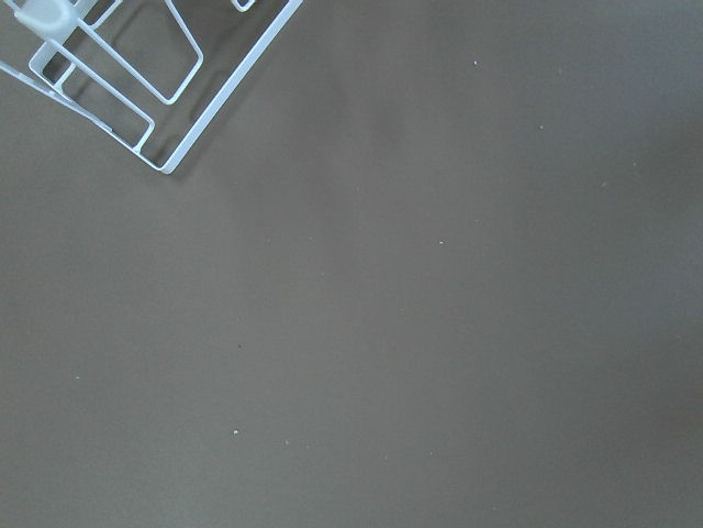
### Please report the distance between the lens and the spot at pixel x=315, y=46.
37.9 centimeters

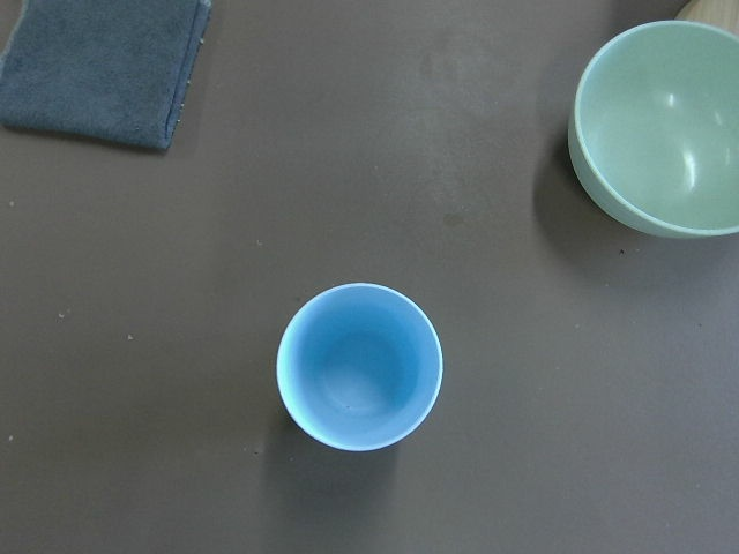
### Please report the distance between the lens and the light blue cup near x=359, y=366.
32.8 centimeters

